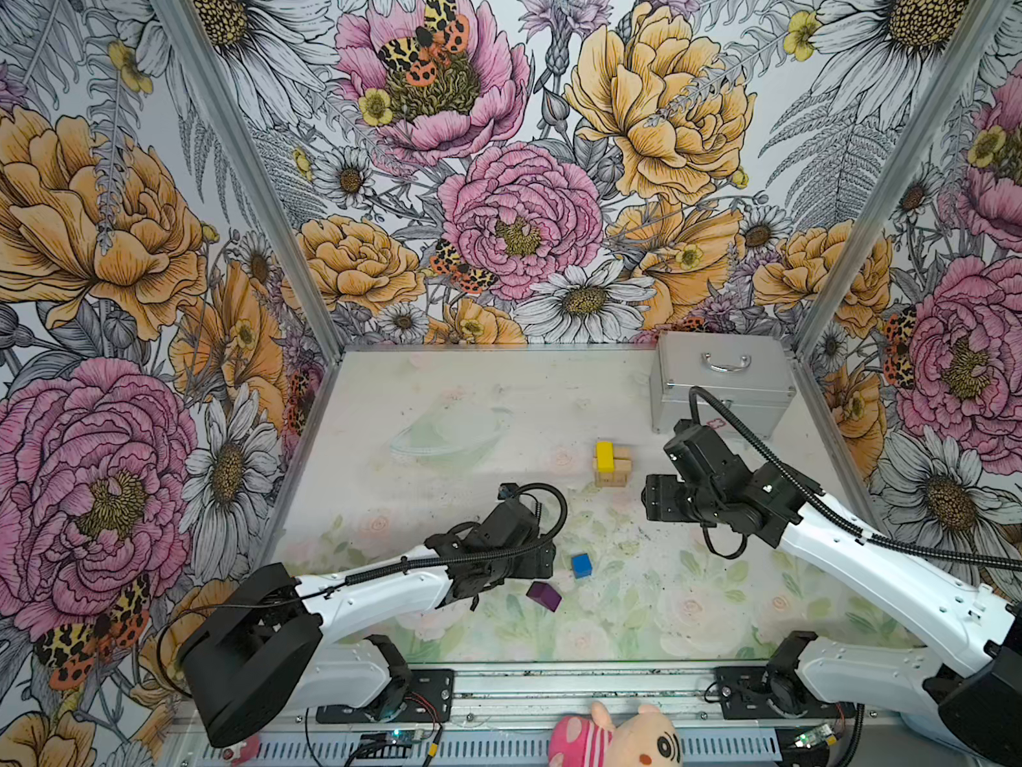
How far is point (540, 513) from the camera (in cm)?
73.6
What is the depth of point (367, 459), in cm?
102.8
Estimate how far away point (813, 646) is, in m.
0.655
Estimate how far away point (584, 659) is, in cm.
79.3
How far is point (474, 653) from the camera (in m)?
0.804
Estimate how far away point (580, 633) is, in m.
0.820
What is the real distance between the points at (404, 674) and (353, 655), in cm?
9.5
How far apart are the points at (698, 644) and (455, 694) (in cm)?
39.8
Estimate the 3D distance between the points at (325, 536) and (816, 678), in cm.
82.0
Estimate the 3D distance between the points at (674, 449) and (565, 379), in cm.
60.7
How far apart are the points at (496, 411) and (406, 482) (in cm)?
25.1
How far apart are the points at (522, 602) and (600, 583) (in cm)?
14.0
